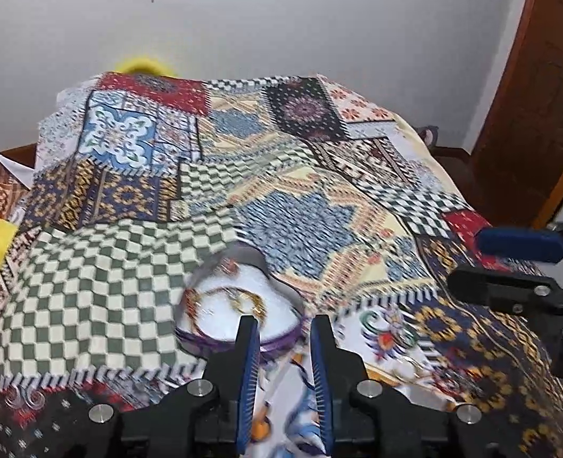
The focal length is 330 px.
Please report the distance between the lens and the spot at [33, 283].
24.4 cm

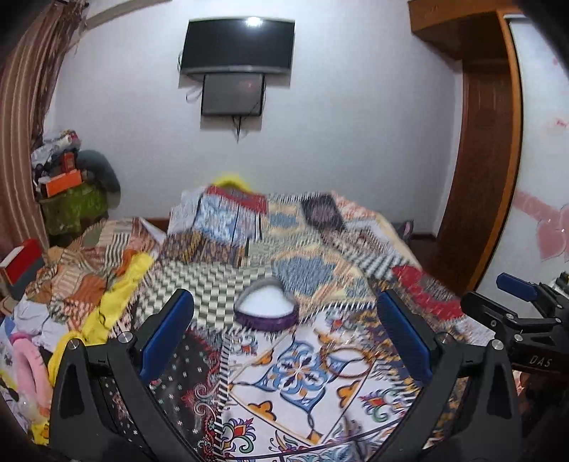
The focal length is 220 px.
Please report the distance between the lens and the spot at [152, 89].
107.5 cm

